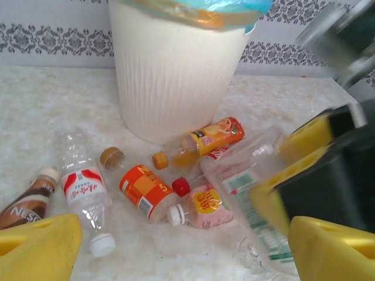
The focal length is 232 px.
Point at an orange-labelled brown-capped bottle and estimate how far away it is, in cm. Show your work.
Pixel: (143, 190)
Edge pixels: (124, 195), (150, 170)
Apparent size = √((150 - 124)² + (195 - 170)²) = 36 px
Actual size ≈ 5.6 cm
Depth = focal length · actual size / apparent size = 232 · 5.6 / 36 = 36.1 cm
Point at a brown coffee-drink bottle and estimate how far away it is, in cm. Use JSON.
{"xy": [27, 202], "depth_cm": 31.3}
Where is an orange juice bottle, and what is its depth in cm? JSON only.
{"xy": [205, 138], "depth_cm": 44.6}
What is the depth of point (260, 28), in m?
0.682
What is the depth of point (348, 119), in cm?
16.3
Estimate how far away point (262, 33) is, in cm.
69.4
